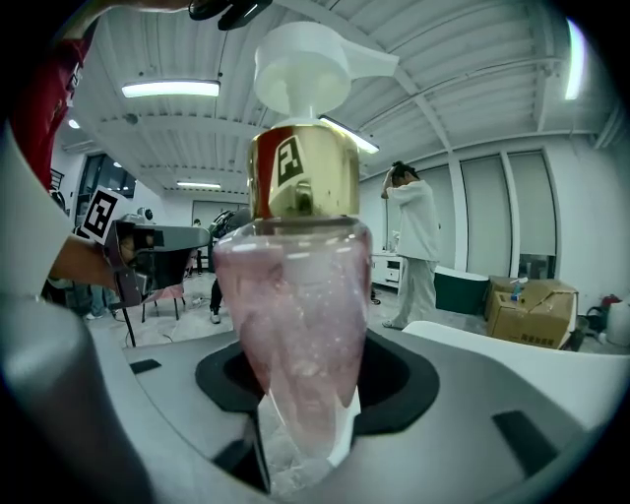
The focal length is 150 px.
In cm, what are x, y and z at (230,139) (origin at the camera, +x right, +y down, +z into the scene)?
(-169.5, -220.7, 230.6)

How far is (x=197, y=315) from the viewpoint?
1.683 metres

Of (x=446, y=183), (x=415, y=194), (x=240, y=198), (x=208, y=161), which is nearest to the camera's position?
(x=415, y=194)

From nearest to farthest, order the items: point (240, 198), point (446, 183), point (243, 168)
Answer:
point (446, 183), point (243, 168), point (240, 198)

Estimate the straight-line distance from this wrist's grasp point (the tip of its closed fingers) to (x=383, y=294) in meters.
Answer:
3.137

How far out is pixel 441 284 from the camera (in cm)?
185.0

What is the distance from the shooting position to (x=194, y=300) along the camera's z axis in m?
2.110

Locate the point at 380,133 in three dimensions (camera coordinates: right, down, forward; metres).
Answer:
(1.188, -2.165, 2.207)

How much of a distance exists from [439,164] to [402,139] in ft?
3.228

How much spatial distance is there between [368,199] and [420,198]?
3.233 meters

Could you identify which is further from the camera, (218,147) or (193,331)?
(218,147)

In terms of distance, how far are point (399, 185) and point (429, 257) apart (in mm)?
684

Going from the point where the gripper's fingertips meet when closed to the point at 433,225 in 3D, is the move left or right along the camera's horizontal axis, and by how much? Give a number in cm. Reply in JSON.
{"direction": "right", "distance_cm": 98.2}

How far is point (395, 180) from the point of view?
3.923 ft

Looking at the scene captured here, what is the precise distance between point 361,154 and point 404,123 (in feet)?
4.018

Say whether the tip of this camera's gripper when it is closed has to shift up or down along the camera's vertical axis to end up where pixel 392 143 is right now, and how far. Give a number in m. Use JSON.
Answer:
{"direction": "up", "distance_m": 2.223}

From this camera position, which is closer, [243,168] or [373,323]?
[373,323]

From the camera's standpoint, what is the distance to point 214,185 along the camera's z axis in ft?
12.144

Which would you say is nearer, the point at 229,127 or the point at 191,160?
the point at 229,127

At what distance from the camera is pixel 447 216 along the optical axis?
2.384 m

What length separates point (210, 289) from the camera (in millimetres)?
2784

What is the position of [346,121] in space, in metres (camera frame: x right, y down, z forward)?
(0.517, -2.168, 2.015)

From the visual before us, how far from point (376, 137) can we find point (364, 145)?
1.836 feet

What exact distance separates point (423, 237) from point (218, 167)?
15.454ft

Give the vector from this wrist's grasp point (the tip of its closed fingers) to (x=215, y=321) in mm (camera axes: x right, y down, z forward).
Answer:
(-1280, 853, 1467)

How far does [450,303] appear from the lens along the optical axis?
70.42 inches

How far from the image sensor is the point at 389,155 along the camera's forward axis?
9.377 ft
